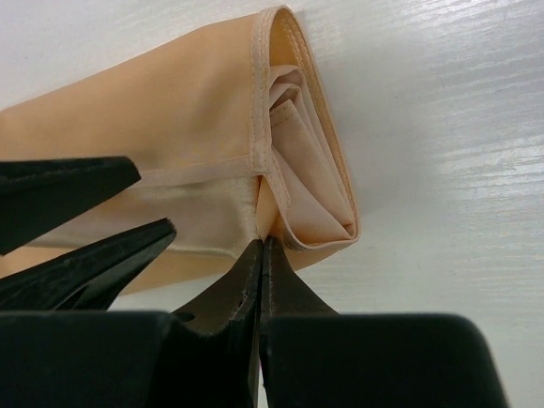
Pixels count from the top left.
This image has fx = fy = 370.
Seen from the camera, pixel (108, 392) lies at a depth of 3.0 cm.
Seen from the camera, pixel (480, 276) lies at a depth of 17.0 cm.
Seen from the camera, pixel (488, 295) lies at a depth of 17.2 cm.
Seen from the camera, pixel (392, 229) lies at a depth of 17.3 cm.
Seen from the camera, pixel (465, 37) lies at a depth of 13.8 cm.
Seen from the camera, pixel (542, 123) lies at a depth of 14.1 cm.
